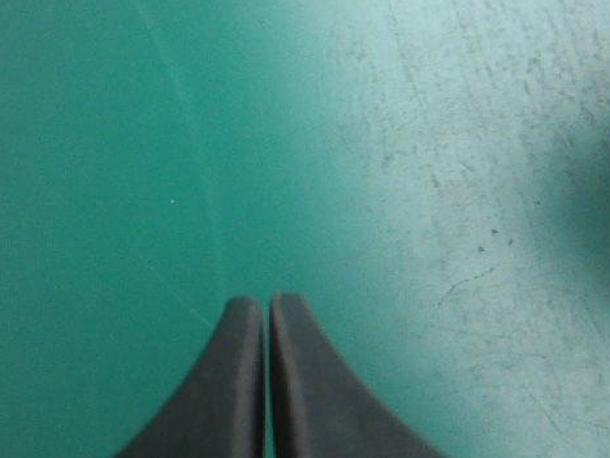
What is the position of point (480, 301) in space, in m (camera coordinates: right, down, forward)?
(0.099, 0.040, 0.382)

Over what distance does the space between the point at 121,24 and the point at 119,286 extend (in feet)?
0.668

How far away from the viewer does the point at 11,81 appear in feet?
1.592

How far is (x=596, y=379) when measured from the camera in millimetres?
362

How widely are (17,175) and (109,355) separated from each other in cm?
15.6

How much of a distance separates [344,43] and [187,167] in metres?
0.137

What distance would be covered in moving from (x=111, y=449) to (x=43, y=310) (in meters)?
0.104

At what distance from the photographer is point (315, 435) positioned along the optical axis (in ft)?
0.248

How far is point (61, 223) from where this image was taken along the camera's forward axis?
0.448m

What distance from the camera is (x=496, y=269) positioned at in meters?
0.384

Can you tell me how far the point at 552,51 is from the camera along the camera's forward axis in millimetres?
408

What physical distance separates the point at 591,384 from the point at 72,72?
0.401 m

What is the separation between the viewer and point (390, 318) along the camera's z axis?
1.277 feet

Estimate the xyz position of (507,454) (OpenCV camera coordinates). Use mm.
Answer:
(106, 118, 362)

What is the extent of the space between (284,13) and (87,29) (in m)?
0.158

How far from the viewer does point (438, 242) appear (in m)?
0.394

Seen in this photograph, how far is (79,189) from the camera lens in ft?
1.480

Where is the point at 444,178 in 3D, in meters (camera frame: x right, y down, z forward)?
(0.085, -0.031, 0.402)
